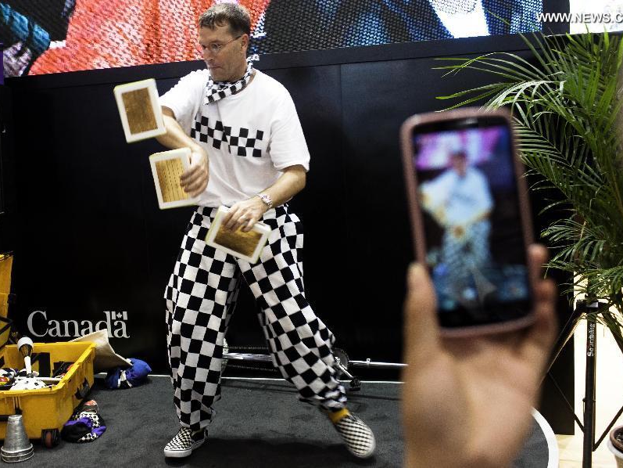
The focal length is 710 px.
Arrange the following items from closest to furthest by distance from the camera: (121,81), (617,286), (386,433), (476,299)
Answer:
1. (476,299)
2. (617,286)
3. (386,433)
4. (121,81)

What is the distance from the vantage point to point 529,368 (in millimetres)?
605

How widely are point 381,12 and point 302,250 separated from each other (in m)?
1.42

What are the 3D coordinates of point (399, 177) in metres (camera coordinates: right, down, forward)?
(0.44, -0.29, 3.61)

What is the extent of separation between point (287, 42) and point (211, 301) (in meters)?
1.96

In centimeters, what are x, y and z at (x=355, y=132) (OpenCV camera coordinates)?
(22, -51, 361)

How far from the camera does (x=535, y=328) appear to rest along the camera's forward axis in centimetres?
65

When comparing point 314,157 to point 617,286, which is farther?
point 314,157

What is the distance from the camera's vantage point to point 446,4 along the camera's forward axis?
4.00 m

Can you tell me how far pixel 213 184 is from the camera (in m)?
2.67

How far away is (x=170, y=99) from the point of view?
2620 mm

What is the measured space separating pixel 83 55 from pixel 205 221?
226 centimetres

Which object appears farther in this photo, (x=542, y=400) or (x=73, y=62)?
(x=73, y=62)

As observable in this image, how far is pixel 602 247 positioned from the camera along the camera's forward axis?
255cm

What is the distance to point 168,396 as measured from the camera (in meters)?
3.66

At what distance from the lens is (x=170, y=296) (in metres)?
2.82

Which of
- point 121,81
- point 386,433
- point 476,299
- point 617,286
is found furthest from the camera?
point 121,81

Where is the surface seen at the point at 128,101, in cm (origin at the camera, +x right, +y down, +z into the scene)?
(-63, -46, 246)

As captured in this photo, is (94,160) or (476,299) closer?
(476,299)

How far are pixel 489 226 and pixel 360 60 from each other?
2.94 metres

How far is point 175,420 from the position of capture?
11.0 feet

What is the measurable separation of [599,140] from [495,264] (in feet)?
6.30

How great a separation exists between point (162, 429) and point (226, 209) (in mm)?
1318
